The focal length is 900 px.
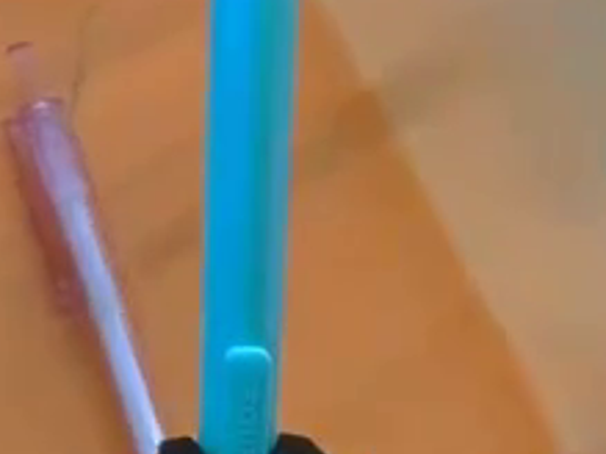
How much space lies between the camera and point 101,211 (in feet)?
0.61

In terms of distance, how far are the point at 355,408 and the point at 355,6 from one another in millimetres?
99

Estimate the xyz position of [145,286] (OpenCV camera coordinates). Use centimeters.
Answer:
(-3.4, 1.3, 18.7)

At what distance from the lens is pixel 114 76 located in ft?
0.64

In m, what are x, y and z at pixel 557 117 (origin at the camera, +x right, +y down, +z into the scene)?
(0.067, -0.029, 0.261)

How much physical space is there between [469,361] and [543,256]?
39 millimetres

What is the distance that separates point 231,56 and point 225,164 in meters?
0.01

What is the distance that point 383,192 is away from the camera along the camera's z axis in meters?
0.22

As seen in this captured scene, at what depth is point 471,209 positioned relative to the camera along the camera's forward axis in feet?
0.78

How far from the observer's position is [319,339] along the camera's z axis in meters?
0.21

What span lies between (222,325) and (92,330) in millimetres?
95

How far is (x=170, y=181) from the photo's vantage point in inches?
7.72

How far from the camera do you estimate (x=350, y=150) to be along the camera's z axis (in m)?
0.22

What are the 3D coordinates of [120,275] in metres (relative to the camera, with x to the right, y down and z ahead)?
(-0.038, 0.010, 0.184)

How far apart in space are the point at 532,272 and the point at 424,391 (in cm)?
4.7

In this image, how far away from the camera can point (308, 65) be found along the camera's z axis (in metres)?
0.22

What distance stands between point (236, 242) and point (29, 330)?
0.316 feet

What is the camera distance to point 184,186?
198 mm
